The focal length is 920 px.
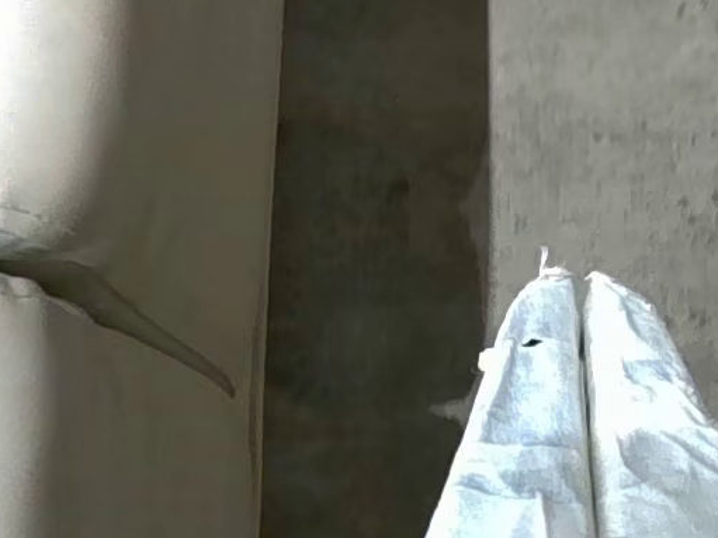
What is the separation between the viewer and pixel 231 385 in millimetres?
443

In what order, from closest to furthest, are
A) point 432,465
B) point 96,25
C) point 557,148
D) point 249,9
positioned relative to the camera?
point 96,25 → point 249,9 → point 432,465 → point 557,148

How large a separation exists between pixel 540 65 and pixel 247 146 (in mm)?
333

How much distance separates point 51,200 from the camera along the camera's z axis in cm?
26.2

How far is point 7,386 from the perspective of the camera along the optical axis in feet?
0.802

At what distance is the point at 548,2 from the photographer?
0.722 m

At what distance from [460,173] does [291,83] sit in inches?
5.88

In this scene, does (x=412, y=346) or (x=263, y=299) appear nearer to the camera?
(x=263, y=299)

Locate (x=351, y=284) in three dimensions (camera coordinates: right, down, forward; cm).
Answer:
(-0.3, 1.3, 67.3)

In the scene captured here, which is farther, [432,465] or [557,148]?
[557,148]

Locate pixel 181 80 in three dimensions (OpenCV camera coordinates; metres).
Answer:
(-0.059, -0.064, 0.332)

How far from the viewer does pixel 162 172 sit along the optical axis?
314 millimetres

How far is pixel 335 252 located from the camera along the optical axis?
0.683 m

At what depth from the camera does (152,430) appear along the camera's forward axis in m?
0.326

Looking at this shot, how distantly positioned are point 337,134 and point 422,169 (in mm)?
70

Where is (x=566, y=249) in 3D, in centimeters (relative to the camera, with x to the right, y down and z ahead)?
(15.3, -1.4, 66.0)

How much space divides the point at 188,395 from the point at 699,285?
0.411 meters

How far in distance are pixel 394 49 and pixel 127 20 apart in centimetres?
46.2

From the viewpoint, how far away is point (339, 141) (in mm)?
709

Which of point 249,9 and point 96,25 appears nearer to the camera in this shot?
point 96,25

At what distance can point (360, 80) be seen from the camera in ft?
2.368

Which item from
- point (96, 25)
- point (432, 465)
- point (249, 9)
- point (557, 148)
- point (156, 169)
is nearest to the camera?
point (96, 25)

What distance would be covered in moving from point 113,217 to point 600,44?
51.8 cm
